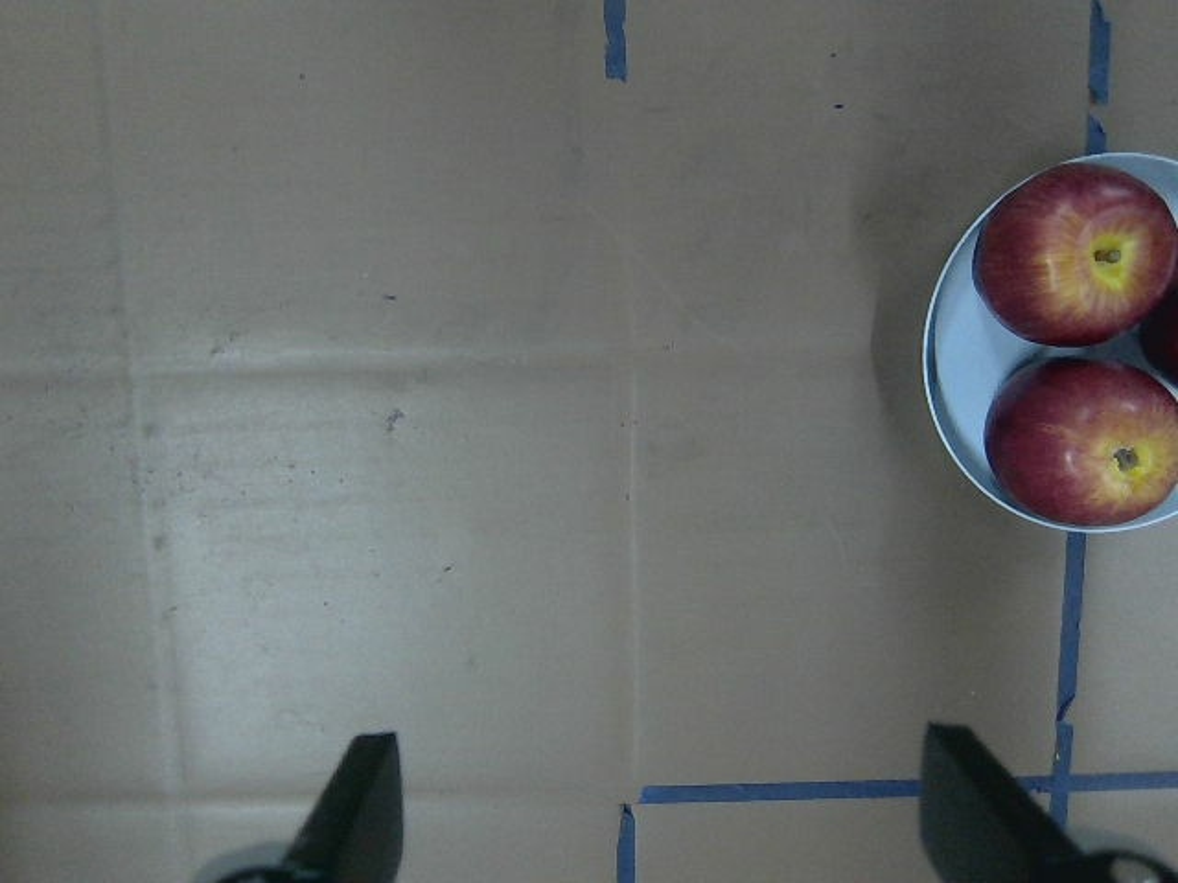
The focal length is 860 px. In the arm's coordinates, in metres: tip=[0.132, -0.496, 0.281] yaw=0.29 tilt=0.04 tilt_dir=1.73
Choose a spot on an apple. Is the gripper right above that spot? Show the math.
Apple: pixel (1077, 247)
Spot straight below the gripper: (614, 515)
Gap right in the picture ≈ 0.194 m
Gap up in the picture ≈ 0.123 m
Picture right, in the arm's axes = (cos(yaw), sin(yaw)) = (cos(0.29), sin(0.29)) = (0.958, 0.286)
Picture up, in the arm's axes = (-sin(yaw), cos(yaw)) = (-0.286, 0.958)
Move = gap right · picture right + gap up · picture up = 0.194 · (0.958, 0.286) + 0.123 · (-0.286, 0.958) = (0.151, 0.173) m
Goal = tip + move = (0.132, -0.496) + (0.151, 0.173) = (0.283, -0.323) m
Distance to move = √(0.151² + 0.173²) = 0.230 m
Lined up (within 0.02 m)? 0.230 ≥ 0.02, so no
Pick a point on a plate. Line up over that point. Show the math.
Plate: pixel (970, 350)
Spot straight below the gripper: (614, 515)
Gap right in the picture ≈ 0.179 m
Gap up in the picture ≈ 0.082 m
Picture right, in the arm's axes = (cos(yaw), sin(yaw)) = (cos(0.29), sin(0.29)) = (0.958, 0.286)
Picture up, in the arm's axes = (-sin(yaw), cos(yaw)) = (-0.286, 0.958)
Move = gap right · picture right + gap up · picture up = 0.179 · (0.958, 0.286) + 0.082 · (-0.286, 0.958) = (0.148, 0.130) m
Goal = tip + move = (0.132, -0.496) + (0.148, 0.130) = (0.280, -0.366) m
Distance to move = √(0.148² + 0.130²) = 0.197 m
Lined up before the move (within 0.02 m)? 0.197 ≥ 0.02, so no
